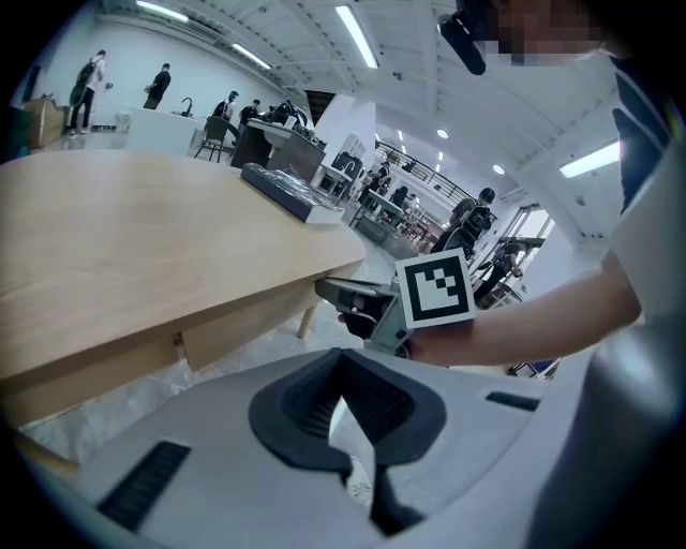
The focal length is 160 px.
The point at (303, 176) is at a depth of 53.7 in.
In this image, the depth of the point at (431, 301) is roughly 5.1 in.
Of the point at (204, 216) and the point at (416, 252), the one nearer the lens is the point at (204, 216).
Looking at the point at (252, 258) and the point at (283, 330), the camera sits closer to the point at (252, 258).
